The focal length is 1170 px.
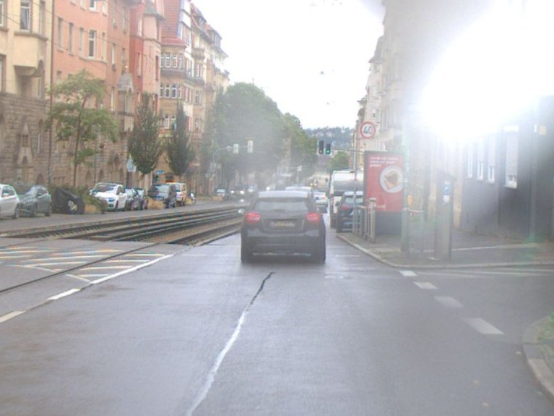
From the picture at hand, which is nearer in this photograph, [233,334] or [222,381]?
[222,381]

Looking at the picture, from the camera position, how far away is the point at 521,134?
96.9ft

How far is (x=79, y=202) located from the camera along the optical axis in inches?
2520

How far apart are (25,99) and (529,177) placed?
46.1 metres

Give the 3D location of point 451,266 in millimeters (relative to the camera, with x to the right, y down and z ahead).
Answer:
(3277, 1045, 21740)

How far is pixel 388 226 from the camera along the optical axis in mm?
36896

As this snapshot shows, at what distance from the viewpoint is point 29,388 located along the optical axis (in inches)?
360

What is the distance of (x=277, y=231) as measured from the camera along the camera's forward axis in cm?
2341

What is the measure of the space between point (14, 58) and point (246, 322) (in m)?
55.3

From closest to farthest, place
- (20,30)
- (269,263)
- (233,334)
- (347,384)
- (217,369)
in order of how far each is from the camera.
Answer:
1. (347,384)
2. (217,369)
3. (233,334)
4. (269,263)
5. (20,30)

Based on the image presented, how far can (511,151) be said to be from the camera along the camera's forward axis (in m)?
31.3

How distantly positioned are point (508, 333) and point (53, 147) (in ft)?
214

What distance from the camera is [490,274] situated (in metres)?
19.9

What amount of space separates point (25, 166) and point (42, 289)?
5360cm

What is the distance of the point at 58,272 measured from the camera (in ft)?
65.6

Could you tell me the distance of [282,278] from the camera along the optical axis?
19.4m

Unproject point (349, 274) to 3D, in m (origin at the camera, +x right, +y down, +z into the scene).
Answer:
(1.28, 1.11, 20.42)

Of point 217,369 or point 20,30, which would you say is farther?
point 20,30

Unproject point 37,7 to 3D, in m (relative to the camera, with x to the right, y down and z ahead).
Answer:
(-13.53, -10.83, 67.29)

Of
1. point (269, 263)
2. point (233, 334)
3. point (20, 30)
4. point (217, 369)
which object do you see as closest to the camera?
point (217, 369)

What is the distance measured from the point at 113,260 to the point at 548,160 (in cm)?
1012

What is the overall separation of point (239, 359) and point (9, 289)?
7.31 m
